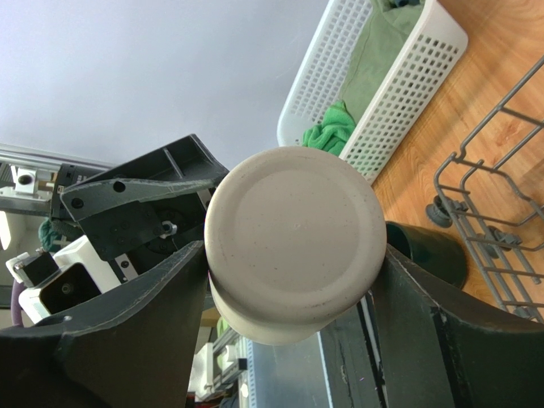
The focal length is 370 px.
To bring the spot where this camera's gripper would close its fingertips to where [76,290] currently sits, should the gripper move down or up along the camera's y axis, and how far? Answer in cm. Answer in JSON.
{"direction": "down", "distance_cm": 4.8}

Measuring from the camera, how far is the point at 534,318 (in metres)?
0.259

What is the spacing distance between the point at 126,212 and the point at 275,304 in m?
0.188

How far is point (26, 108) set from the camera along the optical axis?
2.491 feet

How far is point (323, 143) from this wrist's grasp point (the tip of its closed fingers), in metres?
0.464

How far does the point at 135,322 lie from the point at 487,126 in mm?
436

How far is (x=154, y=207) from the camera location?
0.899 ft

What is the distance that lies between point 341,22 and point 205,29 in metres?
0.250

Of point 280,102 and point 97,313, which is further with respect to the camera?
point 280,102

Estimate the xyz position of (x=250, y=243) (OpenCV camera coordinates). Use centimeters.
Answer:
(-0.7, 1.3, 11.8)

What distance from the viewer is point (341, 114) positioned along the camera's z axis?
59.9 centimetres

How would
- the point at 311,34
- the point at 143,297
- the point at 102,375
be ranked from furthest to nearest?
the point at 311,34, the point at 143,297, the point at 102,375

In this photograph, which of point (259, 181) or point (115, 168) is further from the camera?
point (115, 168)

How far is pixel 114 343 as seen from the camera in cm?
6.6

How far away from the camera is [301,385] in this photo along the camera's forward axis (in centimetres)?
69.2

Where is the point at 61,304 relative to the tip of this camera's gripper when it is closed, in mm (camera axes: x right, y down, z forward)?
(-157, 55, 118)

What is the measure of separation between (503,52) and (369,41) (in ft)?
0.700

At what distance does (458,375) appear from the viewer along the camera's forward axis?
0.060m

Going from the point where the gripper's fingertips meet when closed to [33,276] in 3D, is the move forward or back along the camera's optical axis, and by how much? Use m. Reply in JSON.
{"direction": "forward", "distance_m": 0.116}

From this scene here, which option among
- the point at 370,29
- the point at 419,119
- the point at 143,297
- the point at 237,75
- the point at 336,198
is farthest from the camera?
the point at 237,75

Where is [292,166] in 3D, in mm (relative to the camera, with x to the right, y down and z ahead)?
(7, -13, 126)

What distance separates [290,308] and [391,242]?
1.181 ft

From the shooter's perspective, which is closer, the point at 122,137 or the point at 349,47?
the point at 349,47

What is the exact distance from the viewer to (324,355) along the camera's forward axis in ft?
2.062

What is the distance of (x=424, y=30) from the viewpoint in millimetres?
386

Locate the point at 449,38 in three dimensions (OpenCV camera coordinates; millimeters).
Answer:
(205, -192, 409)

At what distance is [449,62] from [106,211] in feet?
1.373
